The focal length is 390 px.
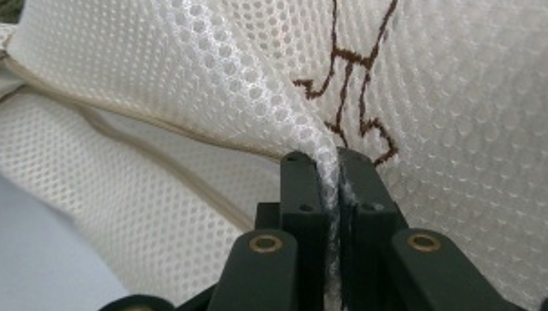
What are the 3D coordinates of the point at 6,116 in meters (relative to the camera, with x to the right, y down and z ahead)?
(-0.141, -0.020, 0.218)

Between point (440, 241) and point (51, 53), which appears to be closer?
point (440, 241)

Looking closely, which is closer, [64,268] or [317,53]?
[317,53]

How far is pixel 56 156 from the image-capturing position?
0.214 metres

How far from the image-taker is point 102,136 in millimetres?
212

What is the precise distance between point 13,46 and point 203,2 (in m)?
0.142

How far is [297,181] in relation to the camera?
0.295 feet

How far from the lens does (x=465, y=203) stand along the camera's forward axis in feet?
0.371

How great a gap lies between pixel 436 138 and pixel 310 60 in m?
0.071

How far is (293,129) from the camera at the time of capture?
0.105 metres

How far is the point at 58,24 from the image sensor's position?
181mm

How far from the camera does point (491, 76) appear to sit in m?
0.097

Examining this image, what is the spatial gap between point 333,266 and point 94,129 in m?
0.169

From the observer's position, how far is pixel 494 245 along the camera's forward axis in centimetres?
10.8

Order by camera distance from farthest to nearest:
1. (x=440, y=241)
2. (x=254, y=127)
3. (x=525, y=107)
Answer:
(x=254, y=127) → (x=525, y=107) → (x=440, y=241)

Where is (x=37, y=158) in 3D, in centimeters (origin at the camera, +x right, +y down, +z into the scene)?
(-12.5, 0.2, 21.5)

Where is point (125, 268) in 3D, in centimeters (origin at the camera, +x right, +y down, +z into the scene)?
(-7.2, 5.5, 19.4)

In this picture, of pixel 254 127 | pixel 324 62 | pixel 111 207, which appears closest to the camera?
pixel 254 127

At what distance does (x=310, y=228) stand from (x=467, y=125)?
0.058 m

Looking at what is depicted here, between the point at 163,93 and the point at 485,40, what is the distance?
0.375ft

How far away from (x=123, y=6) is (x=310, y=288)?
13.0cm

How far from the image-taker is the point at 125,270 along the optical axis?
0.194m
